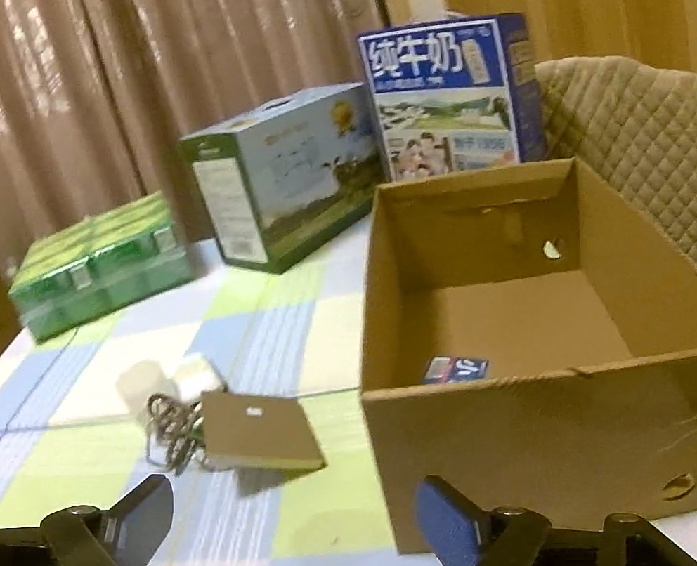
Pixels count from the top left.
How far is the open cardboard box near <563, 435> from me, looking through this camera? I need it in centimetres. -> 23.8 centimetres
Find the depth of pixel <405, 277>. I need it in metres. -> 0.573 metres
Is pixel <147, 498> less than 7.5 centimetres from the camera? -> no
